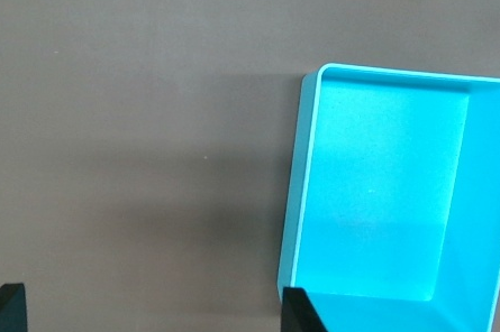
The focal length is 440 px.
Measure how far the cyan bin seen at (302, 183) is from the gripper's fingertips.
36.0 cm
